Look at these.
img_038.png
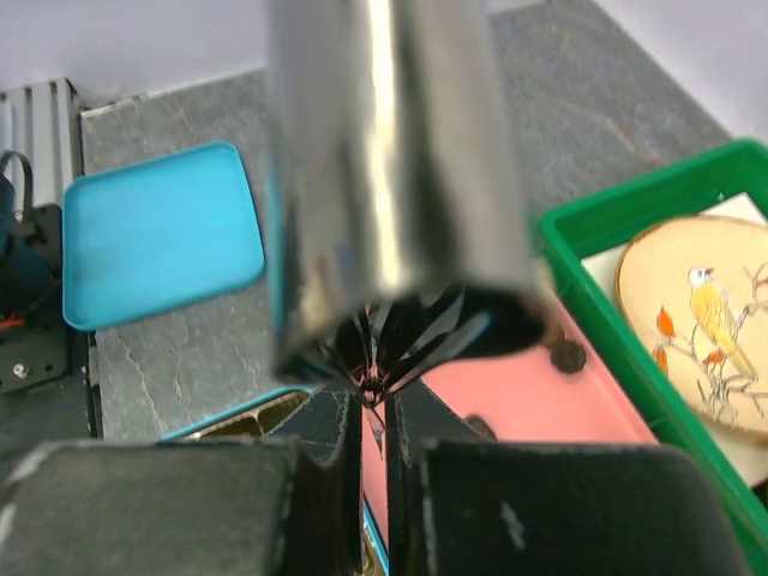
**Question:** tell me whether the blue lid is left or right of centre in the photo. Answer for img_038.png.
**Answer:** Left.

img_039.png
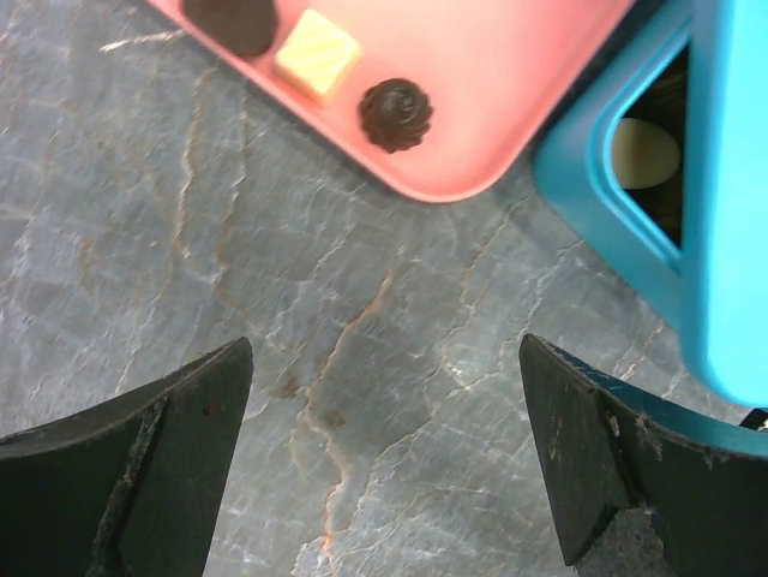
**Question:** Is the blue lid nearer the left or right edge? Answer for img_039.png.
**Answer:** Right.

